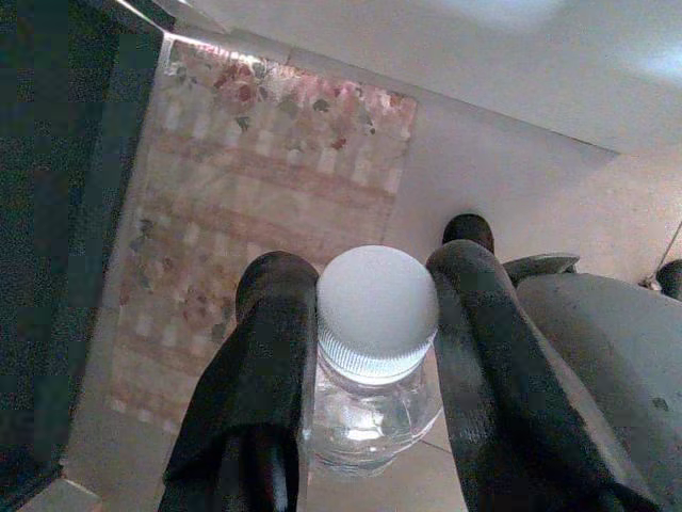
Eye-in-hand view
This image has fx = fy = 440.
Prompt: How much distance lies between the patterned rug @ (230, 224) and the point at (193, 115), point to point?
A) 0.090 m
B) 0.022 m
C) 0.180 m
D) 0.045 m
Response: C)

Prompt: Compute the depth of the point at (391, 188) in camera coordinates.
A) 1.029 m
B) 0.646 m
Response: B)

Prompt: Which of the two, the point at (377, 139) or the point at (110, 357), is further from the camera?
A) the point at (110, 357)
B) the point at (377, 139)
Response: A)

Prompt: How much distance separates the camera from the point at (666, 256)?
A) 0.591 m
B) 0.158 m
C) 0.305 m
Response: A)

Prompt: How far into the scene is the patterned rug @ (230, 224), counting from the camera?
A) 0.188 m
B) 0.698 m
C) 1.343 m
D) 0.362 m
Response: B)

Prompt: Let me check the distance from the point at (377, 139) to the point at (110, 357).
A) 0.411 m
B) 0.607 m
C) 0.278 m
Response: B)

